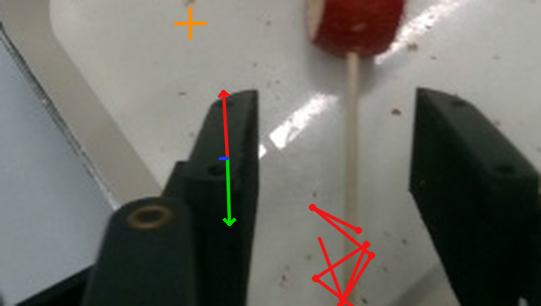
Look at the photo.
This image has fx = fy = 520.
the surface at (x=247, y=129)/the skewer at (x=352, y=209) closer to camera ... surface at (x=247, y=129)
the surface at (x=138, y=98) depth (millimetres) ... 137
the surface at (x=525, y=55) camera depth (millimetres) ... 135
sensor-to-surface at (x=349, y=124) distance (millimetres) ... 132
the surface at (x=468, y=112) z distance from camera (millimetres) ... 87
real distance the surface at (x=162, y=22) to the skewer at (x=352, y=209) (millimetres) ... 72
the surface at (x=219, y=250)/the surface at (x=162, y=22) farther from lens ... surface at (x=162, y=22)
